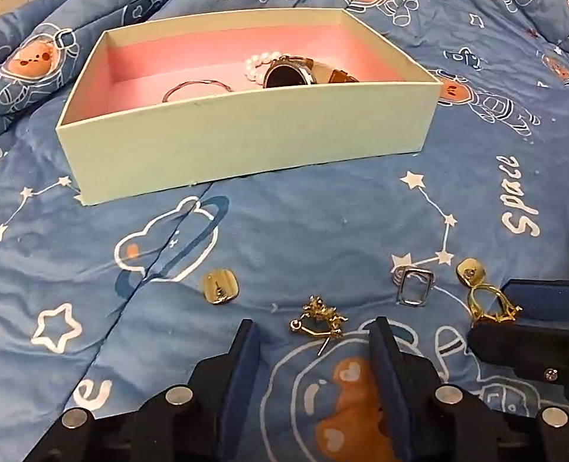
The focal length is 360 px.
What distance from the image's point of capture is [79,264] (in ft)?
0.47

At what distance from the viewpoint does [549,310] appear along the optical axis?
122mm

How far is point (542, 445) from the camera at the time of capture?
0.05 meters

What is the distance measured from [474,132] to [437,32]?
8.09 inches

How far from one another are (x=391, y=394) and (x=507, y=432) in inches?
1.30

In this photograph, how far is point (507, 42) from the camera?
35.7cm

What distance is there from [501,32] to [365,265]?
428 millimetres

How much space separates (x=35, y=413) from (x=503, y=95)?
393mm

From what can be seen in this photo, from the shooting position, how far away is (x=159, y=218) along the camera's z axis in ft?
0.54

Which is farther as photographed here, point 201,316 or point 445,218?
point 445,218

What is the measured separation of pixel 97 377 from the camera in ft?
0.36

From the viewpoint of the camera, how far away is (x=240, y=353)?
0.327ft

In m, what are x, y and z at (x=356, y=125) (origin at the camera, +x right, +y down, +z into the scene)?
(0.037, -0.056, 0.183)

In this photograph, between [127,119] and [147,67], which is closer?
[127,119]

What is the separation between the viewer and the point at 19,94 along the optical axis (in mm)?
206

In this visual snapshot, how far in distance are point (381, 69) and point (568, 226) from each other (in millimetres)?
165

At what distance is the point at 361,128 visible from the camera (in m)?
0.18

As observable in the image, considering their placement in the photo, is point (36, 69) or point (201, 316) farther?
point (36, 69)

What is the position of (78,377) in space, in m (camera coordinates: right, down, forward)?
(-0.075, 0.052, 0.108)

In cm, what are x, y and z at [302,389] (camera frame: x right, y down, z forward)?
(0.5, 5.2, 11.1)

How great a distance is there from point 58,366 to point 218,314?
67 millimetres

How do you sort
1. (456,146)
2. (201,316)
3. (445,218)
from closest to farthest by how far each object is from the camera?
(201,316) < (445,218) < (456,146)

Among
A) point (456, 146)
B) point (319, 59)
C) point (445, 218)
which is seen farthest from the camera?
point (319, 59)
